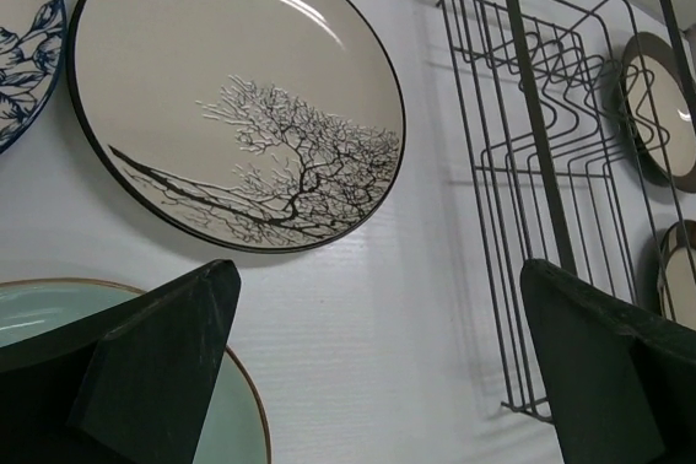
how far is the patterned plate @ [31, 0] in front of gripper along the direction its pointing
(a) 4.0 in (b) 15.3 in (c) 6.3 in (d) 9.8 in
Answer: c
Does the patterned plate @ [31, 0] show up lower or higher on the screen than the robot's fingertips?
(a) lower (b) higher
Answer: b
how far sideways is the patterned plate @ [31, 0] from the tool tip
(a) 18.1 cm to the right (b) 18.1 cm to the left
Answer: b
